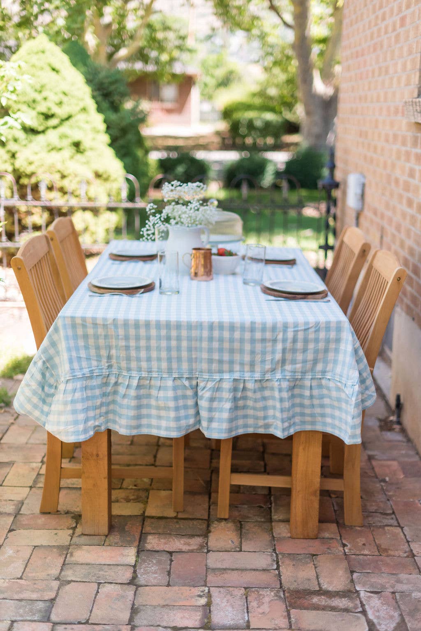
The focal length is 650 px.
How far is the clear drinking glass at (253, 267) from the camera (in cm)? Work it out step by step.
Edges: (256, 244), (252, 285)
Actual size ≈ 19.1 cm
Apparent size = √((256 - 252)² + (285 - 244)²) = 41 px
Depth = focal length · actual size / apparent size = 650 · 19.1 / 41 = 302.8 cm
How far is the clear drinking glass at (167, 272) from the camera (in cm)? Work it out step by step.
Edges: (168, 251), (169, 294)
Actual size ≈ 18.9 cm
Apparent size = √((169 - 168)² + (294 - 251)²) = 43 px
Depth = focal length · actual size / apparent size = 650 · 18.9 / 43 = 285.7 cm
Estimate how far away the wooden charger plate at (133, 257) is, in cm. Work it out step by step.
Edges: (108, 257), (157, 257)
Actual size ≈ 26.0 cm
Apparent size = 157 - 108 = 49 px
Depth = focal length · actual size / apparent size = 650 · 26.0 / 49 = 344.9 cm
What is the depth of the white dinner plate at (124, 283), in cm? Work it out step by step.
Edges: (89, 282), (152, 282)
Actual size ≈ 27.7 cm
Apparent size = 152 - 89 = 63 px
Depth = focal length · actual size / apparent size = 650 · 27.7 / 63 = 285.8 cm
